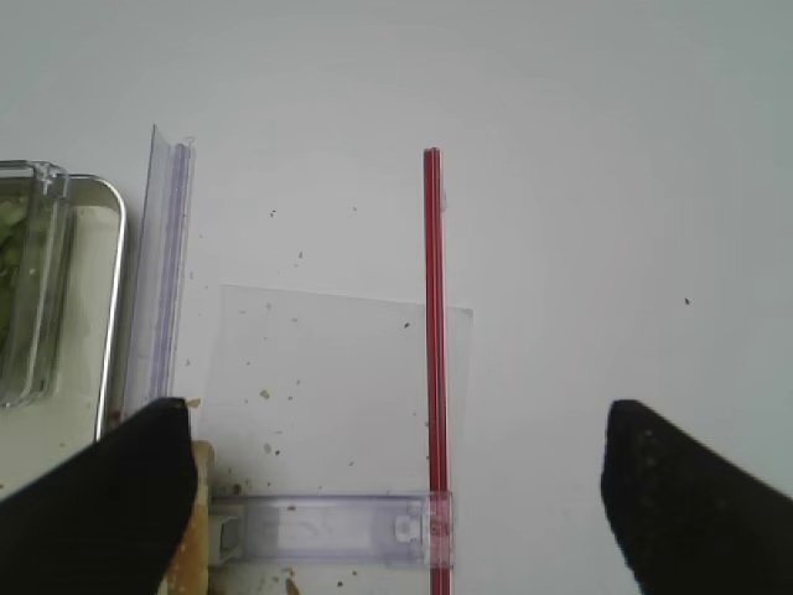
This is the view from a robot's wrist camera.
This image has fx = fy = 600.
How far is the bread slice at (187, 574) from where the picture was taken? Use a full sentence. The camera's distance to the bread slice at (187, 574) comes out to 25.6 cm.
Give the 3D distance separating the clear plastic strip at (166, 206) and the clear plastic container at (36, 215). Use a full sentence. The distance of the clear plastic strip at (166, 206) from the clear plastic container at (36, 215) is about 7.2 cm.
